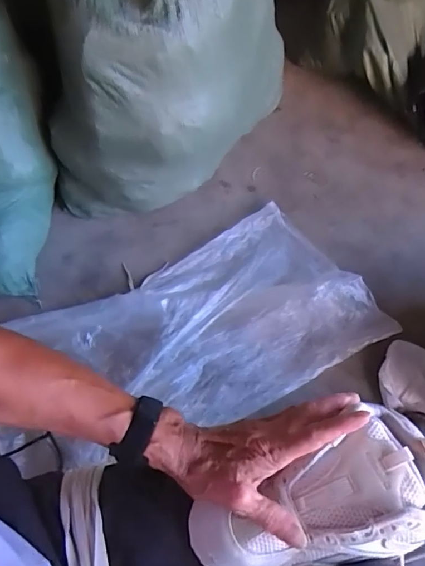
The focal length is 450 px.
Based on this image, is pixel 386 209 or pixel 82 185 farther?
pixel 386 209

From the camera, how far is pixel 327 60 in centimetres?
146.9

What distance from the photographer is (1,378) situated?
35.8 cm

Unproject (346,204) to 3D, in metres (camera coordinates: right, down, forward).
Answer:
(0.384, -0.227, 1.268)

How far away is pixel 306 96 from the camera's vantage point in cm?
142.8

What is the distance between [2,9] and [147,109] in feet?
1.49

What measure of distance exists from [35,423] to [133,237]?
83.3cm

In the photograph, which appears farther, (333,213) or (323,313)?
(333,213)

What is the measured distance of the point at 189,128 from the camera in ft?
3.04

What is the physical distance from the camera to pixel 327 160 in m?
1.31

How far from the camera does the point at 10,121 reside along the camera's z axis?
96.3 centimetres

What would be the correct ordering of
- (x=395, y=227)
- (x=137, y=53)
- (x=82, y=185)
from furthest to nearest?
(x=395, y=227) → (x=82, y=185) → (x=137, y=53)

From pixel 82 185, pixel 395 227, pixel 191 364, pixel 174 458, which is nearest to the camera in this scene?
pixel 174 458

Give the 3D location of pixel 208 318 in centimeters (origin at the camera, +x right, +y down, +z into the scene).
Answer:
(-1.0, 8.1, 102.7)

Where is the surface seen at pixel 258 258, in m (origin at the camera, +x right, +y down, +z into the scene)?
(0.117, -0.064, 1.119)

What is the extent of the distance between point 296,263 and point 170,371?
0.41m

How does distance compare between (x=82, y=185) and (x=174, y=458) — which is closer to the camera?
(x=174, y=458)

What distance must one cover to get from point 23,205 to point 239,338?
0.60 metres

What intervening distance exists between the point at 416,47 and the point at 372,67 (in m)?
0.18

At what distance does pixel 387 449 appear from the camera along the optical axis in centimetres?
38.5

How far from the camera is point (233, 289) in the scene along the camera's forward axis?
1065mm

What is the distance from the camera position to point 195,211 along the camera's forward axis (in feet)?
4.00

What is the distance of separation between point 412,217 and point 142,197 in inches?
29.04
